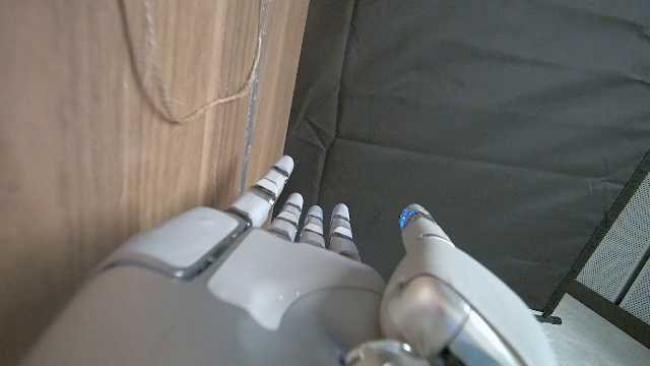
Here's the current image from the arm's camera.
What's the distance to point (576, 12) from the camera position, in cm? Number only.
43.4
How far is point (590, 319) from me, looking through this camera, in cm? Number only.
99.7
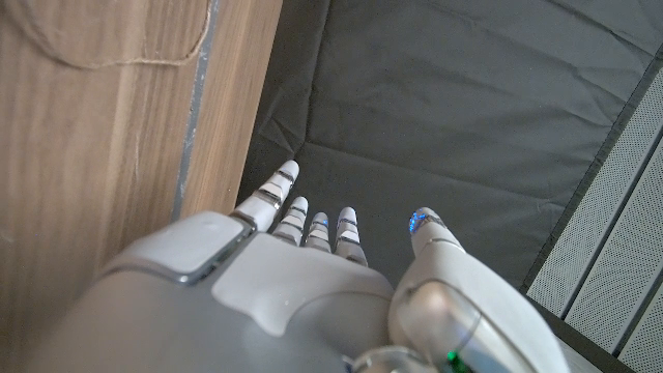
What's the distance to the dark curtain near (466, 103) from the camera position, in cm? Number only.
51.3
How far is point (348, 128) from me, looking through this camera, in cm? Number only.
49.7
